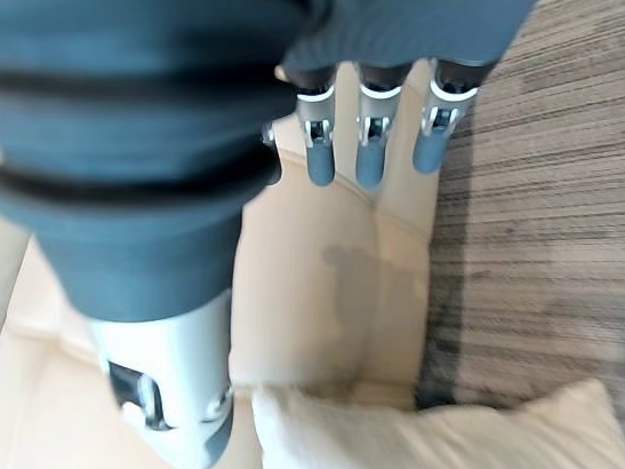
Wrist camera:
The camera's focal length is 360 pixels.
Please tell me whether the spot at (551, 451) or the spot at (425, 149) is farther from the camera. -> spot at (551, 451)
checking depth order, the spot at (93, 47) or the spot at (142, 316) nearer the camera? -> spot at (93, 47)
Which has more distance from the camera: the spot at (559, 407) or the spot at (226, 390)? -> spot at (559, 407)
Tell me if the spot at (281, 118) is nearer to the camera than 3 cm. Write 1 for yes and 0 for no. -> 0
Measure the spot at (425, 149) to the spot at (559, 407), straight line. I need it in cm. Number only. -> 36.7
